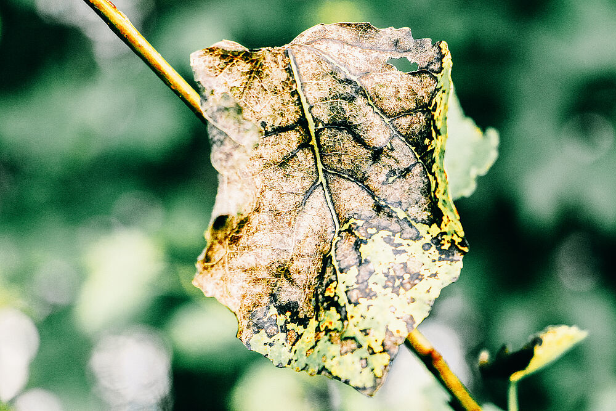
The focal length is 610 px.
Question: Estimate the distance from the camera to the decayed leaf tissue. Give it in mm. No need to be exact. Answer in JSON.
Answer: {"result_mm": 107}

Question: Estimate the distance from the camera to the spot at (274, 149). Give it in mm. No need to be exact. Answer in JSON.
Answer: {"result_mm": 104}

Question: Estimate the distance from the camera to the spot at (284, 133). Give it in mm. No need to be exact. Answer in JSON.
Answer: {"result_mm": 105}

Question: Estimate the distance from the camera to the spot at (369, 169). Give it in mm. No need to be exact. Answer in JSON.
Answer: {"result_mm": 107}

Question: Estimate the distance from the camera to the spot at (255, 259). Give it in mm. No need to be exact. Answer in JSON.
Answer: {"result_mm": 103}

Question: how far the decayed leaf tissue located at (329, 195) from the spot at (369, 169)
Give it in mm. No need to be exact. Answer in JSON.
Answer: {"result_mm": 8}

